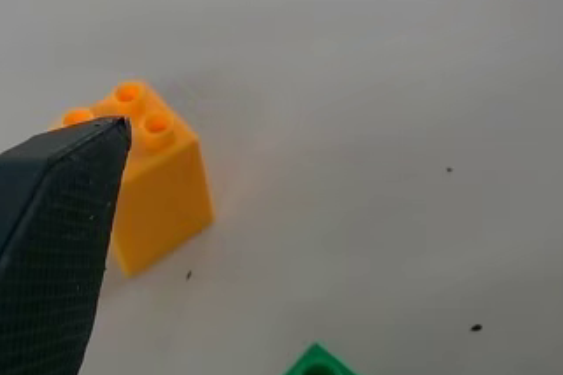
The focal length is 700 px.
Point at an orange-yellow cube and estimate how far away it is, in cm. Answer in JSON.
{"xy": [163, 205], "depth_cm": 18.7}
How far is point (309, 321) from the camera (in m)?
0.178
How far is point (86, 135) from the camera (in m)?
0.090
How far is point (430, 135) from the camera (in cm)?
22.4
